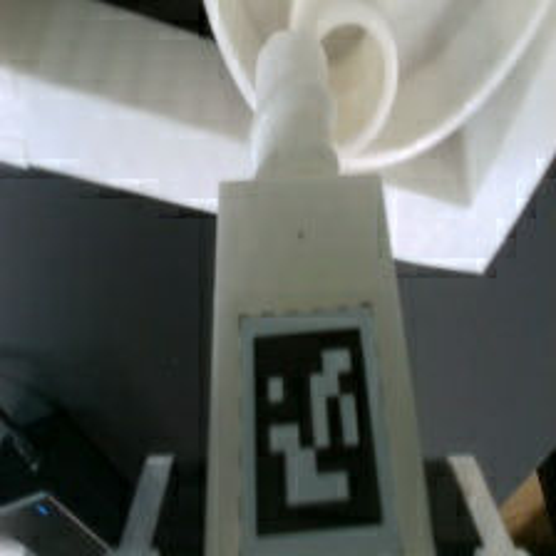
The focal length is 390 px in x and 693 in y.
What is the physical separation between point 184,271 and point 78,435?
12.5 cm

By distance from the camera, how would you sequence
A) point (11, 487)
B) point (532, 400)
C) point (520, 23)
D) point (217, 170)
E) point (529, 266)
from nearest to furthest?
point (520, 23) < point (217, 170) < point (529, 266) < point (11, 487) < point (532, 400)

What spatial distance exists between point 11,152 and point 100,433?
0.17 m

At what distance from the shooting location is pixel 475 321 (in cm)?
22.7

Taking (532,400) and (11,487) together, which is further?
(532,400)

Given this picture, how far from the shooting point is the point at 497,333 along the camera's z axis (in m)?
0.23

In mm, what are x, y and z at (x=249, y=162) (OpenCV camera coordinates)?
(-11, -22, 135)

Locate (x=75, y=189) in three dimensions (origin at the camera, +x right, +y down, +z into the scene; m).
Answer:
(-0.092, -0.021, 0.176)

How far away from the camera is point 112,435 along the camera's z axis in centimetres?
27.2

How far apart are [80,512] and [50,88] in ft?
0.63

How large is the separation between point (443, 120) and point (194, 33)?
0.290ft

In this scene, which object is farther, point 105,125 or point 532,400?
point 532,400

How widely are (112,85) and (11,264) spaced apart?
0.11 m

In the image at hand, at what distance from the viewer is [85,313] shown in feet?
0.70

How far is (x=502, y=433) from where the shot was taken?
28.9cm

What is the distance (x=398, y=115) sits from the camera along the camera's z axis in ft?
0.43

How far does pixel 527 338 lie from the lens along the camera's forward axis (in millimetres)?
237

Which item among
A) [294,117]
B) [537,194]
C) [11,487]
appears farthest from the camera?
[11,487]

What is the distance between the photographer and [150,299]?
21.0 centimetres

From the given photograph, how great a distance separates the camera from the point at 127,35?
0.14m

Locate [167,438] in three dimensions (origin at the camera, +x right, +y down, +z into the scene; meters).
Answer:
(-0.081, 0.065, 0.277)

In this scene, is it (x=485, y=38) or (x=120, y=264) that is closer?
(x=485, y=38)

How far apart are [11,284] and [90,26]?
110 millimetres
